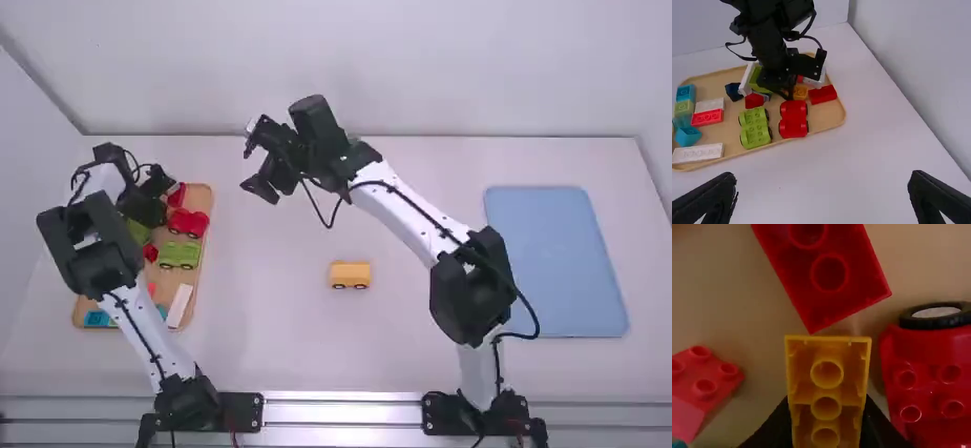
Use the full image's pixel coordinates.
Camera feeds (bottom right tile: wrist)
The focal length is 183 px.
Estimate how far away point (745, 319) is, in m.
0.092
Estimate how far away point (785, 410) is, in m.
0.074
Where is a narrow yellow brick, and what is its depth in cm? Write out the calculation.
Location: (826, 373)
Edges: (787, 391), (866, 391)
Span in pixels = 866 - 787 = 79 px
True span ≈ 3.1 cm
Distance from the camera = focal length * true span / span in pixels = 183 * 3.1 / 79 = 7.2 cm
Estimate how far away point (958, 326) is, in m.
0.063
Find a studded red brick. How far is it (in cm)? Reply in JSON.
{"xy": [707, 380], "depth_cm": 7.9}
